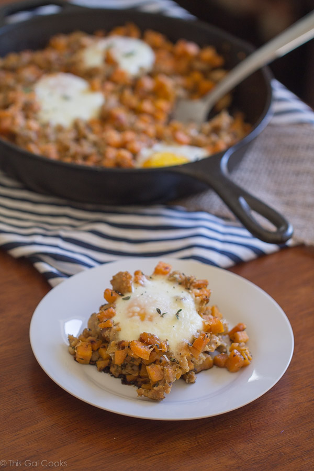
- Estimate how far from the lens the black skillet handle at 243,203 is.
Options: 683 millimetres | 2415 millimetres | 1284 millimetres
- 683 millimetres
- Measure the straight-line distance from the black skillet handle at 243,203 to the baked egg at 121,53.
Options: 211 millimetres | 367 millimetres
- 367 millimetres
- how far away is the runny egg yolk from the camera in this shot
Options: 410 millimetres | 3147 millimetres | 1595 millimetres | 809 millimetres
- 809 millimetres
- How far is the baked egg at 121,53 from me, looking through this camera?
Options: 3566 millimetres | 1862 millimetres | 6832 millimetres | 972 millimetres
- 972 millimetres
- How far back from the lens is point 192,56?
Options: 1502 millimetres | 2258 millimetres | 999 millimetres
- 999 millimetres
